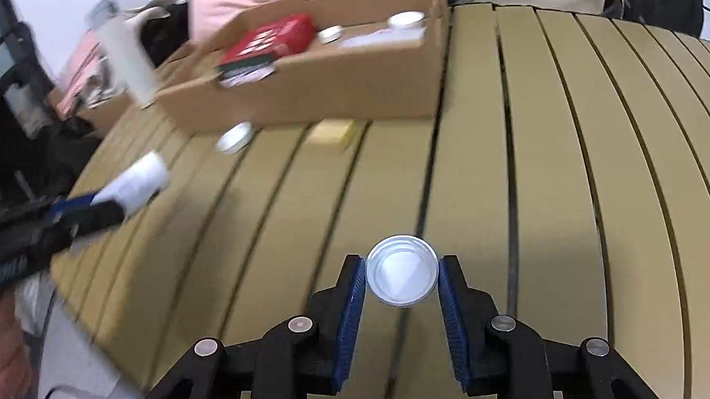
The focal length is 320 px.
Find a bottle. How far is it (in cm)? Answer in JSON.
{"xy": [140, 183], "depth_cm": 14.5}
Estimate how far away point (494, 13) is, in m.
0.365
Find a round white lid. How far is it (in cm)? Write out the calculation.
Pixel: (401, 278)
Endpoints: (402, 235), (402, 308)
Size in pixels = 308 − 235 = 73 px
Physical size ≈ 2.9 cm
Depth = focal length × physical size / size in pixels = 320 × 2.9 / 73 = 12.7 cm
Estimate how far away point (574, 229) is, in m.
0.172
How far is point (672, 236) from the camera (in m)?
0.151
